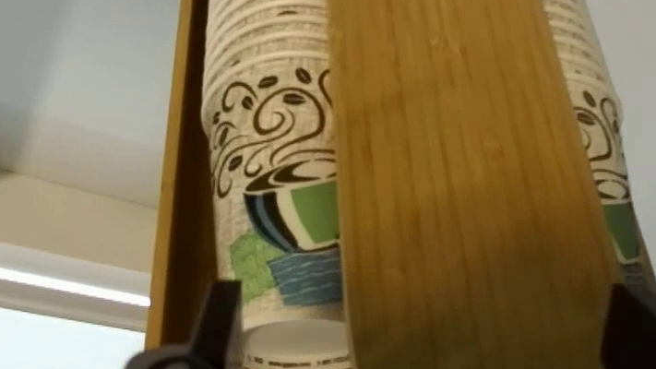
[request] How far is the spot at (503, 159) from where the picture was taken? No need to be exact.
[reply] 10 inches
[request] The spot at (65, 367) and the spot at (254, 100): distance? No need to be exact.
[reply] 28 inches
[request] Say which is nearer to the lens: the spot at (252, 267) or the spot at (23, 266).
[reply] the spot at (252, 267)
